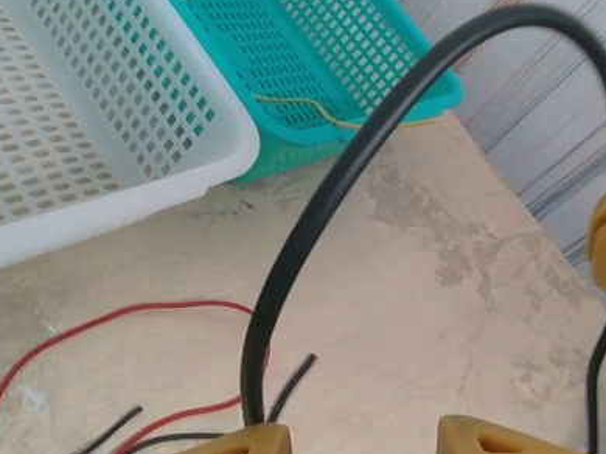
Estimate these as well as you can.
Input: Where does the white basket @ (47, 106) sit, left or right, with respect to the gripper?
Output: left
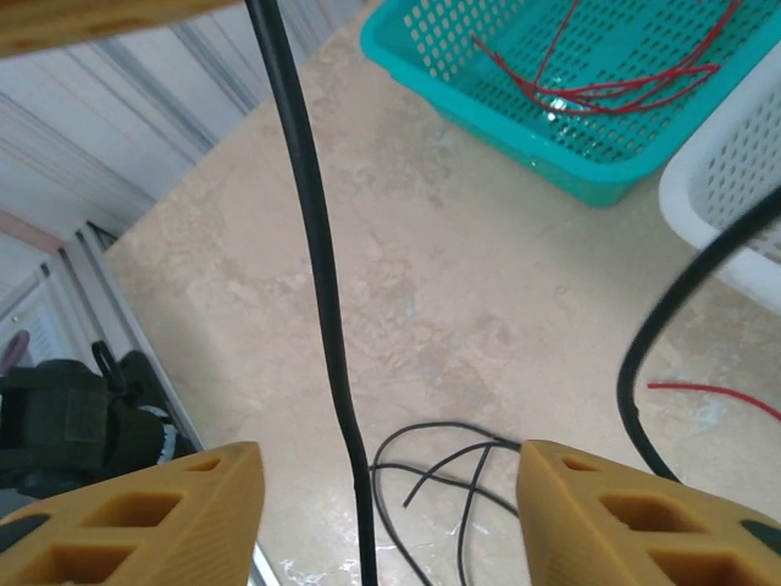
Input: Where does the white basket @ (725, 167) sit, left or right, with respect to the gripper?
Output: right
